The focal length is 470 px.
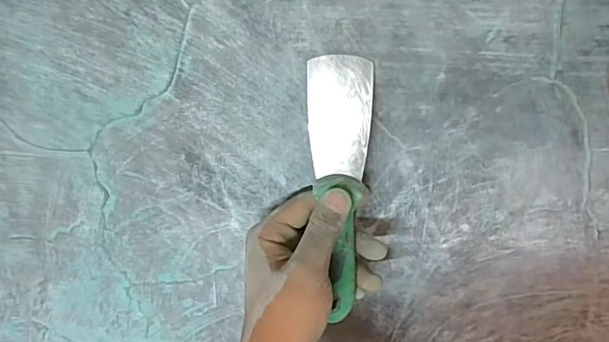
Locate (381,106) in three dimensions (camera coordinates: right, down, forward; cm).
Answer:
(4.9, -4.1, 29.6)

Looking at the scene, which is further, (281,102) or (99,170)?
(99,170)

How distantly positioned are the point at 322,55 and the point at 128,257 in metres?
0.228

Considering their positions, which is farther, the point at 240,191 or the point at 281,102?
the point at 240,191

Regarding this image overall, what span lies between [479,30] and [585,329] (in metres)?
0.252

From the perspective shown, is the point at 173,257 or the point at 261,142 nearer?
the point at 261,142

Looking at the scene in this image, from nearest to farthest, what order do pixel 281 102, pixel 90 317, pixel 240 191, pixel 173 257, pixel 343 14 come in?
pixel 343 14 < pixel 281 102 < pixel 240 191 < pixel 173 257 < pixel 90 317

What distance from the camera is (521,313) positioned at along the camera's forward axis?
1.188 feet

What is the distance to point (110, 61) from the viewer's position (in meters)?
0.300

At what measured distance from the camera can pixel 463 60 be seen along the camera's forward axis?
0.276 m

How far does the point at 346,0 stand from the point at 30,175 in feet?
0.876

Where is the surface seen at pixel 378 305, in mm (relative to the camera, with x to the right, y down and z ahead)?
(59, 108, 375)

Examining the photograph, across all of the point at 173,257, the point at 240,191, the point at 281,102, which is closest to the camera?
the point at 281,102

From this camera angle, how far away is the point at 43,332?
0.444 metres

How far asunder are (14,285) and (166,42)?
0.283 m

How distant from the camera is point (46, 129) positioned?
0.329m

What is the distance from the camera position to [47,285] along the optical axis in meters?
0.412

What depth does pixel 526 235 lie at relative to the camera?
1.078 ft

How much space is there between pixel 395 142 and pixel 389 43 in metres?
0.065

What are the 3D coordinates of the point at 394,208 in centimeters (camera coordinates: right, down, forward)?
(6.4, 2.7, 33.1)

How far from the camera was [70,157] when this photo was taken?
336 millimetres

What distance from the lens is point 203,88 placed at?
11.90 inches

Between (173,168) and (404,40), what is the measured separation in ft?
0.594
